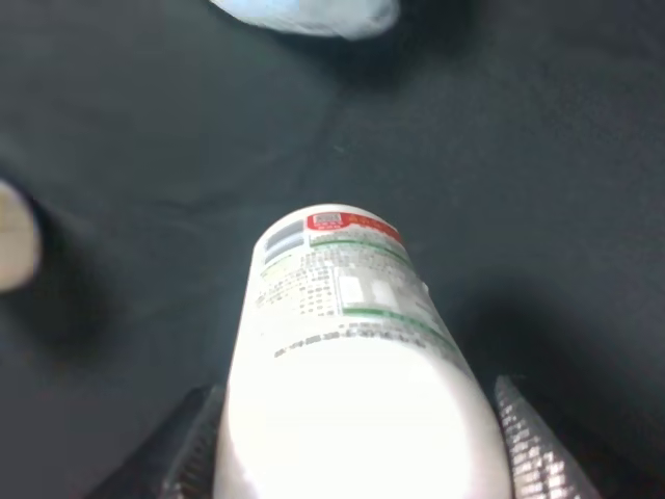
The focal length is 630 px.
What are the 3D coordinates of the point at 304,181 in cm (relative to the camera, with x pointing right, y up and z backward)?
(-1.5, 3.6, -33.3)

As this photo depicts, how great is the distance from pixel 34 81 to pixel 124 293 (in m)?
0.127

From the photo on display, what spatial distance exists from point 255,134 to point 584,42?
16.7 cm

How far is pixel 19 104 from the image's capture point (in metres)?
0.358

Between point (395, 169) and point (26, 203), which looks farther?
point (26, 203)

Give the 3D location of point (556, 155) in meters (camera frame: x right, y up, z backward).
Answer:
(0.107, 0.046, -0.307)

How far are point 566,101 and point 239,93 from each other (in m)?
0.163

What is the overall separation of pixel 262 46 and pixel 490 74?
0.116 m

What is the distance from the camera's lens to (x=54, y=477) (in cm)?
38.7

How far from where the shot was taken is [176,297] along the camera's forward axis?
356 millimetres

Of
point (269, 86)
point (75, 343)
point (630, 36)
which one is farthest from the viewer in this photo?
point (75, 343)

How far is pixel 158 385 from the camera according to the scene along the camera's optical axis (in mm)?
365

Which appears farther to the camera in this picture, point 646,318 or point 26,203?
point 26,203

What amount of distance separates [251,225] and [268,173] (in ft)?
0.097

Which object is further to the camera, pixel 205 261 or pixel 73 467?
pixel 73 467

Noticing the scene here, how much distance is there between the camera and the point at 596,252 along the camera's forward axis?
1.015 feet

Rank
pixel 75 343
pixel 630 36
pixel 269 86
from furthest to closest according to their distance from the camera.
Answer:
pixel 75 343 → pixel 269 86 → pixel 630 36

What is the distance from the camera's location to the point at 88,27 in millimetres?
344

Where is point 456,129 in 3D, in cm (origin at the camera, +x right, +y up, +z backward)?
(6.1, 6.0, -31.4)

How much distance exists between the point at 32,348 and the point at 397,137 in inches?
9.71

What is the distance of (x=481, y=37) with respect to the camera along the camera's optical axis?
0.307 m

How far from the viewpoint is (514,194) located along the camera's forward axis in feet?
1.028

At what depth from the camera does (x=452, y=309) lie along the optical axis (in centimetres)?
32.7
